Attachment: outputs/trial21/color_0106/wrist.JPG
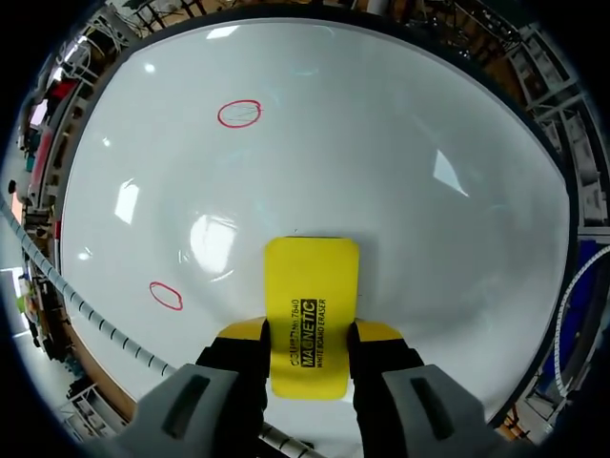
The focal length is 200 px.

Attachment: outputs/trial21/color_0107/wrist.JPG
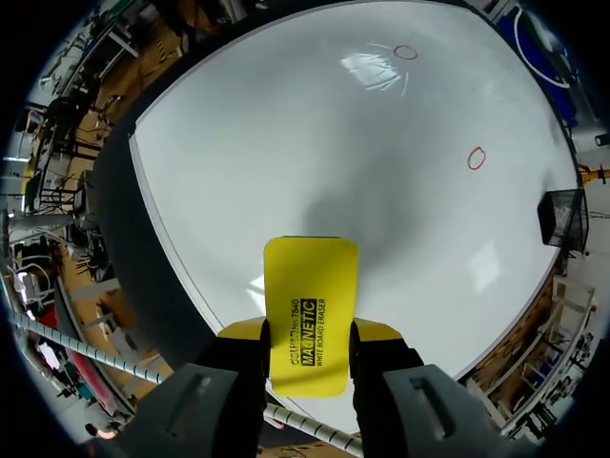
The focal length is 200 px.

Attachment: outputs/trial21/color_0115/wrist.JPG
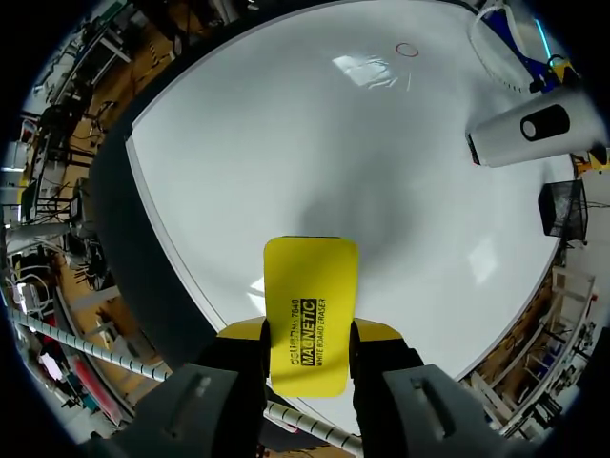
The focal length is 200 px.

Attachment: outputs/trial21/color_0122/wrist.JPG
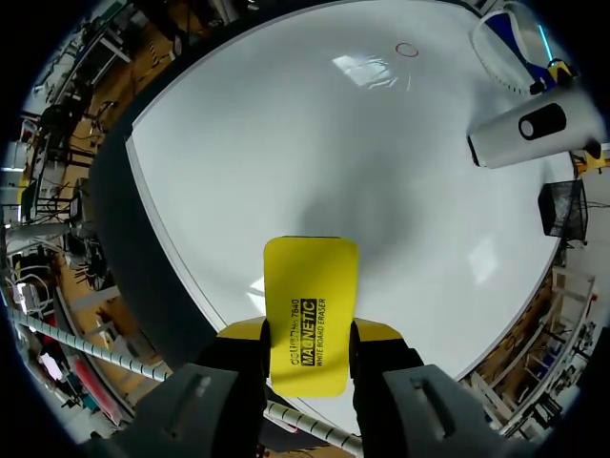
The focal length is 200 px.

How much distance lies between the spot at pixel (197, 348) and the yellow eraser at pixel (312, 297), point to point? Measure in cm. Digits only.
20.3

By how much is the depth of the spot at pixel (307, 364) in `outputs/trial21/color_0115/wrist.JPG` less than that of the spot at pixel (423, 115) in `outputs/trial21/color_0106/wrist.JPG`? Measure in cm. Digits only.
2.7

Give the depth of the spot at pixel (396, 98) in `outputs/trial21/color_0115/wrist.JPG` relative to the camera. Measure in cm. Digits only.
16.1

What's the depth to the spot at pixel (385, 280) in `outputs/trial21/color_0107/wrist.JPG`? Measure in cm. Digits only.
17.6

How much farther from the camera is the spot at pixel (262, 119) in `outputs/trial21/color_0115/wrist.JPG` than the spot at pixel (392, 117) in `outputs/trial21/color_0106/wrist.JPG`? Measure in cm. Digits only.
4.5

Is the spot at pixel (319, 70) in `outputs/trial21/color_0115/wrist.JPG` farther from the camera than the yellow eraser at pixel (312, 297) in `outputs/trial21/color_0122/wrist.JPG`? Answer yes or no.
yes

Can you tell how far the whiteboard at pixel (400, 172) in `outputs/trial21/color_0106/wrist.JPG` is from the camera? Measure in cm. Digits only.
12.4

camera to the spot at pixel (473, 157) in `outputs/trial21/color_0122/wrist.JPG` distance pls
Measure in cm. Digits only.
16.0

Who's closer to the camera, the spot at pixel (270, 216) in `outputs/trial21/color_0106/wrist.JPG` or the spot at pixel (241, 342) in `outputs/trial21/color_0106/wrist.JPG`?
spot at pixel (241, 342) in `outputs/trial21/color_0106/wrist.JPG`

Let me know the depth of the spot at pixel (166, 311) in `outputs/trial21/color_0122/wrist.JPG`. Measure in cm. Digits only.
18.9

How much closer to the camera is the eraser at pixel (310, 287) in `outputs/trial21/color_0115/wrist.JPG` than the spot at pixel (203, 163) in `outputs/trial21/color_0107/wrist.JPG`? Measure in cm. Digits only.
8.6

